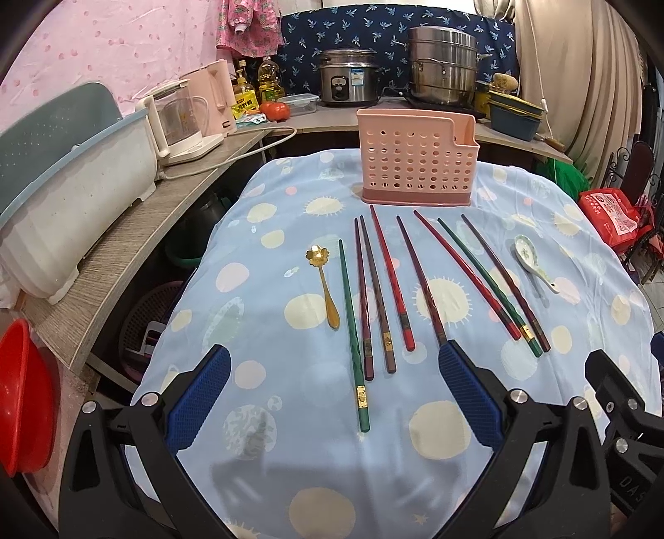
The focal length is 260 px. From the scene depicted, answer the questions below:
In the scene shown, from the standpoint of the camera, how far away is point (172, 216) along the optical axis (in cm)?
33.9

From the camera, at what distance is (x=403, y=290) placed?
0.272m

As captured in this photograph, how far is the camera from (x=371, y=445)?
16.2 centimetres

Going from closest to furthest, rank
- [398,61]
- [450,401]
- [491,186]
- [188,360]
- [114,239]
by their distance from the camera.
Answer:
[450,401], [188,360], [114,239], [491,186], [398,61]

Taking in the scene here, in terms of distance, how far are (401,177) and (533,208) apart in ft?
0.867

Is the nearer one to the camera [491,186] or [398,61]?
[491,186]

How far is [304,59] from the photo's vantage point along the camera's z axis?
953 mm

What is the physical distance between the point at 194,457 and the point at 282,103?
978mm

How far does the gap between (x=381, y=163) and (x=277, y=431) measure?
0.360 metres

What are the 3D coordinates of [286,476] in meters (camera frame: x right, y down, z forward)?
(-0.035, 0.159, 0.147)

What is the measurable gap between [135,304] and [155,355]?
0.461 metres

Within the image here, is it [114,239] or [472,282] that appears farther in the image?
[114,239]

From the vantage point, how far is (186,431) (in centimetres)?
6.3

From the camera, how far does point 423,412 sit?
0.580 feet

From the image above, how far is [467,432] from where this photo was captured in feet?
0.514

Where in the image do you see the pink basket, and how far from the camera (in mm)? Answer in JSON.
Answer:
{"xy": [417, 159], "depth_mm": 334}

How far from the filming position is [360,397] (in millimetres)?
189

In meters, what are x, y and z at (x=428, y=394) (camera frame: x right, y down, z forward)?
(0.082, 0.106, 0.188)
